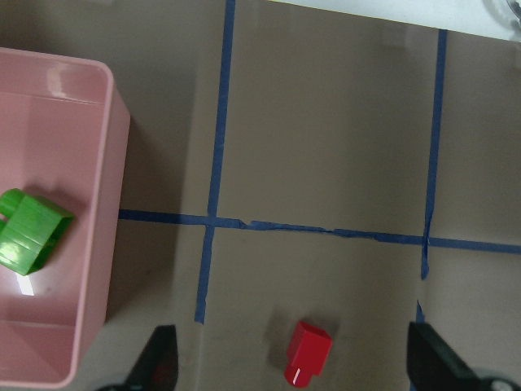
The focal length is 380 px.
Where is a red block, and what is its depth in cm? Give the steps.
Pixel: (310, 346)
Edge pixels: (288, 349), (324, 364)
Apparent size = √((324 − 288)² + (364 − 349)²) = 39 px
Physical size ≈ 3.8 cm
Depth = focal length × physical size ÷ apparent size = 380 × 3.8 ÷ 39 = 37.0 cm
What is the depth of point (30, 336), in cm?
34.3
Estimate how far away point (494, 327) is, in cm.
42.4
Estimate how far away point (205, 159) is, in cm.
39.0
